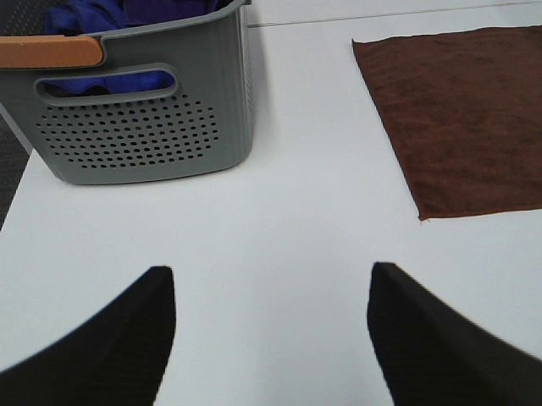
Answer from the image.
Find the distance between the spot at pixel [524, 228] and the camera. Answer in inches.
=> 16.3 inches
Looking at this photo, what's the depth of the spot at pixel [509, 57], in inches?
=> 23.4 inches
Depth to the wooden handle at [47, 51], please. Answer in inches.
=> 13.3 inches
Distance of the spot at pixel [483, 311] relative to the wooden handle at [47, 51], in inches?
=> 16.6 inches
The spot at pixel [30, 299]: less than 38 inches from camera? True or false?
=> true
Can you tell if the spot at pixel [372, 167] is more than 30 inches away from the camera? True or false?
=> false
